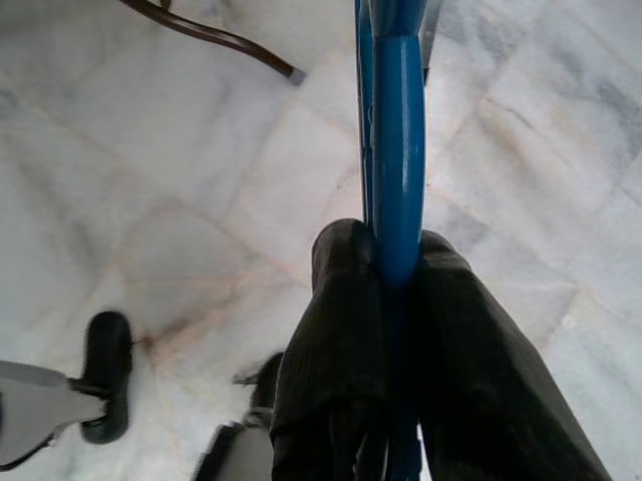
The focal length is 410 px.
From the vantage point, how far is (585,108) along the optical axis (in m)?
0.72

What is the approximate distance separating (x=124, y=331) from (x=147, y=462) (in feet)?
0.67

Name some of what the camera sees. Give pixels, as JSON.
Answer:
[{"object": "blue hanger", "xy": [396, 120]}]

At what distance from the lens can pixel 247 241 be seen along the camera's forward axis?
654mm

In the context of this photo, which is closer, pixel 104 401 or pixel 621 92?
pixel 104 401

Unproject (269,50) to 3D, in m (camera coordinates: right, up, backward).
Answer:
(-0.095, 0.319, -0.700)

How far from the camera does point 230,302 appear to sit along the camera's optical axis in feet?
2.10

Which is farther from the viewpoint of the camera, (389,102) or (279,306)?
(279,306)

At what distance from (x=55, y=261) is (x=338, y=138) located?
49.9cm

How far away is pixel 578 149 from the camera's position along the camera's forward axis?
0.71 metres

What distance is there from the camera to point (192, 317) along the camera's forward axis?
63.6cm

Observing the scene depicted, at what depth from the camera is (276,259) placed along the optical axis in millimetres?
651

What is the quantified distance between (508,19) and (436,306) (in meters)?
0.85

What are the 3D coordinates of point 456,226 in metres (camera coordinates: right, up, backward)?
(0.222, 0.013, -0.678)

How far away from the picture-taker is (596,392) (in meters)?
0.66

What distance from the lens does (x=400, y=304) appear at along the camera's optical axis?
74 millimetres

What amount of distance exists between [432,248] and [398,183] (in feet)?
0.05
